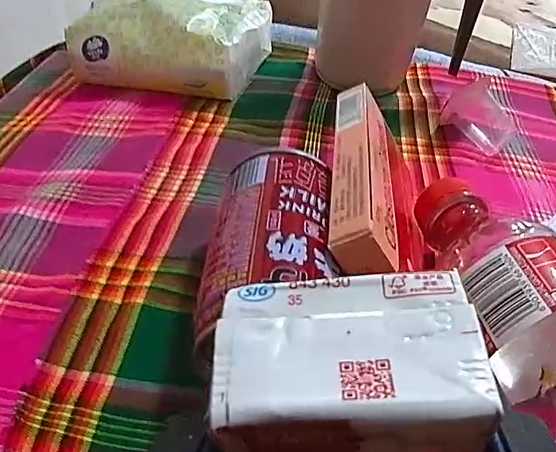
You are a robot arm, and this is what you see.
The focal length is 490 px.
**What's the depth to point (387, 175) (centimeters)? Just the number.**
18.0

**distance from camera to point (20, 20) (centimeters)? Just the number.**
107.6

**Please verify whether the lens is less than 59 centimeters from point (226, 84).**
yes

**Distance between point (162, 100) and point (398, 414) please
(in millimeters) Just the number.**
290

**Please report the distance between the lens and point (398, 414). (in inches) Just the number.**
2.9

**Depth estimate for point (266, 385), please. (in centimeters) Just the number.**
7.9

